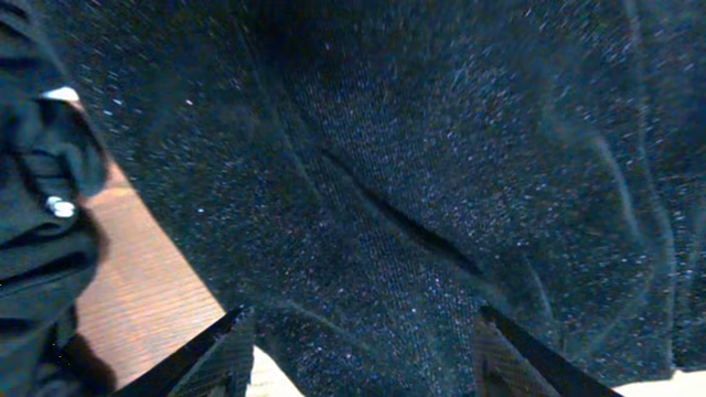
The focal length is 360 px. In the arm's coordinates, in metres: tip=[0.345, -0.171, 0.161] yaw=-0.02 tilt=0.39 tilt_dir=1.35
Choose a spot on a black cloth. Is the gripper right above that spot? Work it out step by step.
Black cloth: pixel (403, 161)
Going straight down, the gripper lands at: (337, 236)
Offset right in the image ≈ 0.047 m
Offset up in the image ≈ 0.049 m
Image right, in the arm's axes = (cos(yaw), sin(yaw)) = (cos(-0.02), sin(-0.02)) = (1.000, -0.020)
Image up, in the arm's axes = (-sin(yaw), cos(yaw)) = (0.020, 1.000)
Move = offset right × image right + offset up × image up = 0.047 × (1.000, -0.020) + 0.049 × (0.020, 1.000) = (0.048, 0.048) m
New position = tip + move = (0.345, -0.171) + (0.048, 0.048) = (0.393, -0.123) m
Distance to move = √(0.048² + 0.048²) = 0.068 m
Lined up (within 0.02 m)? 0.068 ≥ 0.02, so no
